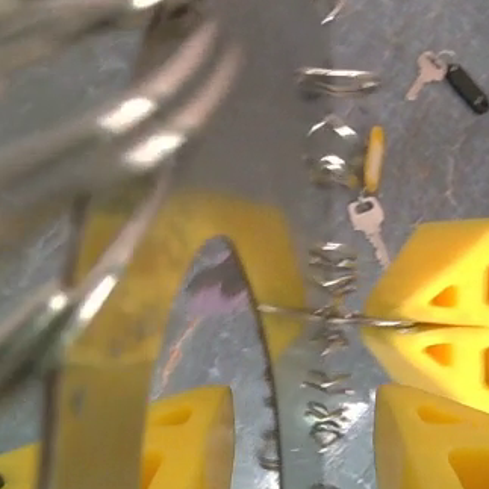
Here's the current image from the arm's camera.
If the silver key located at <365, 212> were pushed to the left in the image, would it end up nearer the photo's centre? -> yes
Pushing it away from the image centre, which direction does the black-tagged key located at <462, 84> go: right or left? -> right
Which side of the silver key located at <365, 212>, right or left in the image, would need padding to protect it from a sideways knock against the black-tagged key located at <462, 84>? -> right
If the picture were flipped upside down, would the black-tagged key located at <462, 84> be below the silver key located at <365, 212>? -> yes
When handing tools across in bottom-to-top image order, which of the black-tagged key located at <462, 84> or the silver key located at <365, 212> passes over first? -> the silver key
